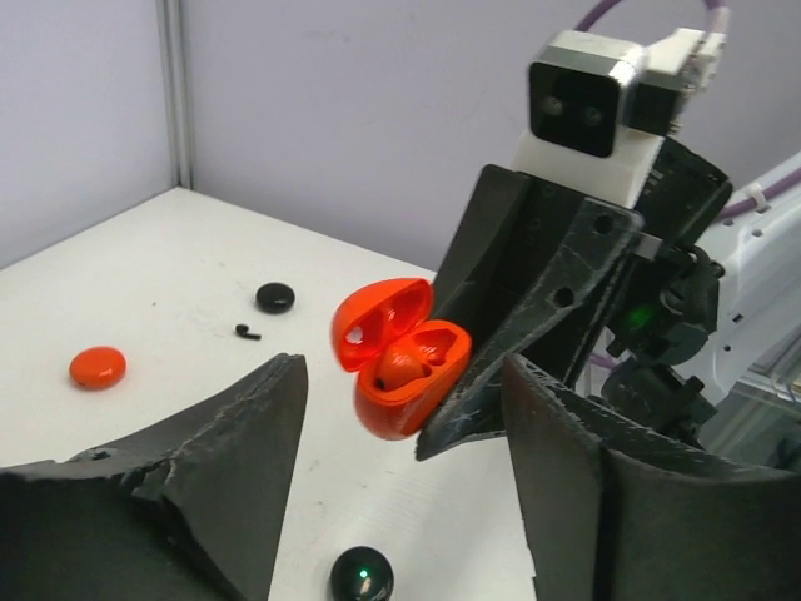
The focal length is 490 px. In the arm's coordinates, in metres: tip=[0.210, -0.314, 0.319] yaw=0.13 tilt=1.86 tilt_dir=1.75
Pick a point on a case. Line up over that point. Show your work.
Case: at (401, 376)
Where the gripper would land: (395, 389)
Error right in the picture: about 0.001 m
Error up in the picture: about 0.005 m
Picture right, in the arm's axes = (cos(yaw), sin(yaw)) = (cos(0.13), sin(0.13)) = (0.992, 0.130)
Picture up, in the arm's axes = (-sin(yaw), cos(yaw)) = (-0.130, 0.992)
Move = error right * picture right + error up * picture up = 0.001 * (0.992, 0.130) + 0.005 * (-0.130, 0.992) = (0.000, 0.005) m
New position = tip + move = (0.210, -0.314) + (0.000, 0.005) = (0.210, -0.309) m
Length of the move = sqrt(0.000^2 + 0.005^2) = 0.005 m
Lined up before the move (within 0.02 m)? 0.005 < 0.02, so yes
